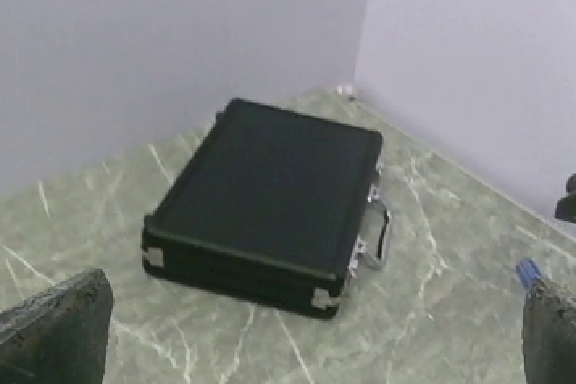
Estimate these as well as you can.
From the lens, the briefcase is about 71 centimetres away.
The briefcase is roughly 26 centimetres across.
